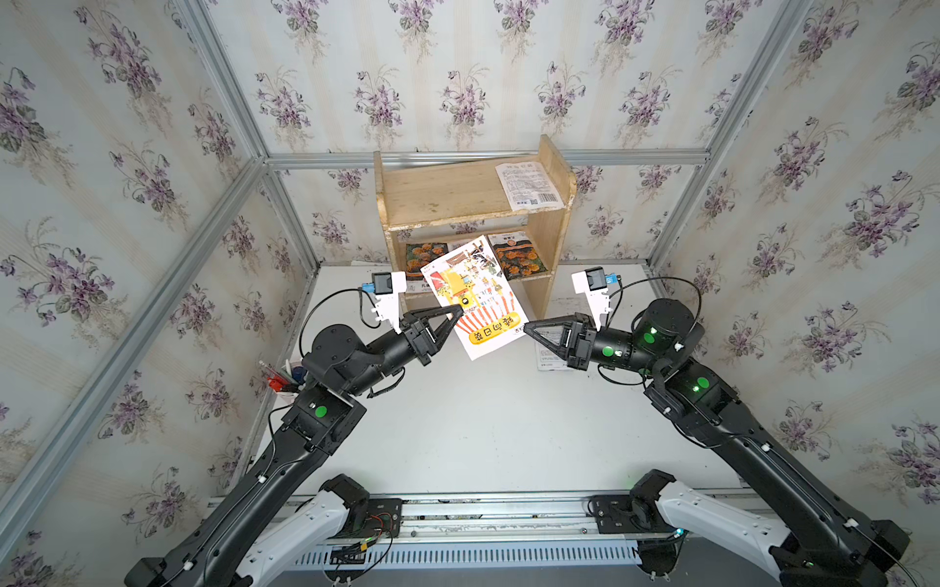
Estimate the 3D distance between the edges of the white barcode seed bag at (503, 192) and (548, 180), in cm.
11.1
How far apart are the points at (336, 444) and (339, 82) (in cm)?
79.8
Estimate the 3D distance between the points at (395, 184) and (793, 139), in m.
0.86
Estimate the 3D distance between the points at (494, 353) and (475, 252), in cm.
16.7
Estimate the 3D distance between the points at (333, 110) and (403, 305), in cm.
51.6
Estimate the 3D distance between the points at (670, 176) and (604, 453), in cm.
78.8
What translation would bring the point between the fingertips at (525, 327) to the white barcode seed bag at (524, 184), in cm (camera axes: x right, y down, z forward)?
2.9, -29.4, 21.3
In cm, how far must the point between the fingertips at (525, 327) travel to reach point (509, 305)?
4.2
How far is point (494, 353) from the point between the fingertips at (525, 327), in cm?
6.6
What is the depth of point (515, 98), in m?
0.88
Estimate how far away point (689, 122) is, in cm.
92.5
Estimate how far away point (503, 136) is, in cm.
94.6
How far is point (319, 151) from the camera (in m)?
0.96
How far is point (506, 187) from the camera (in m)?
0.78
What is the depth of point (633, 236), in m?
1.20
